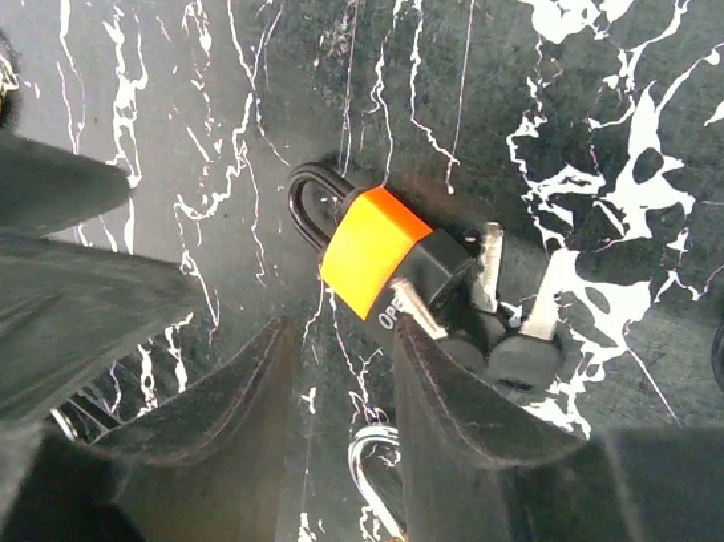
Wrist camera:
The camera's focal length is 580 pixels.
What distance separates the small brass padlock @ 373,435 from the camera?
Answer:
Roughly 243 mm.
how far sideways is the small brass padlock @ 373,435 from the tool tip
Answer:
From here, 19 mm right.
